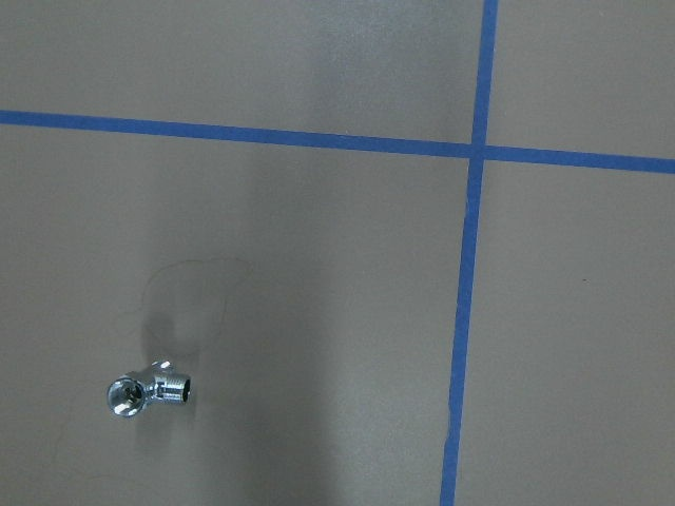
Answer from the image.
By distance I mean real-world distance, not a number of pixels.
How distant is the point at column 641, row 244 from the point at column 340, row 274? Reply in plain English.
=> Straight-line distance, the point at column 340, row 274 to the point at column 641, row 244: 21.5 cm.
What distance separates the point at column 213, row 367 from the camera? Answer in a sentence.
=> The distance between the lens and the point at column 213, row 367 is 35.2 cm.
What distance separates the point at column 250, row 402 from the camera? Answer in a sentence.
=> Along the camera's viewing axis, the point at column 250, row 402 is 35.1 cm out.
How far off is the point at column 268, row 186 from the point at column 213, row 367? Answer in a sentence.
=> In the real scene, the point at column 213, row 367 and the point at column 268, row 186 are separated by 13.7 cm, point to point.
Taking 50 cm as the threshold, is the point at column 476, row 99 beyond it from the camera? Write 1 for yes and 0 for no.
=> 0
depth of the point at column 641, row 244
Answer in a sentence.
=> Along the camera's viewing axis, the point at column 641, row 244 is 34.4 cm out.
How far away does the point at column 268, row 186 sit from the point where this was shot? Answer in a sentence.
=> From the lens, the point at column 268, row 186 is about 35.1 cm away.
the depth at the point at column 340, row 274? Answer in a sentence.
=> Along the camera's viewing axis, the point at column 340, row 274 is 34.9 cm out.
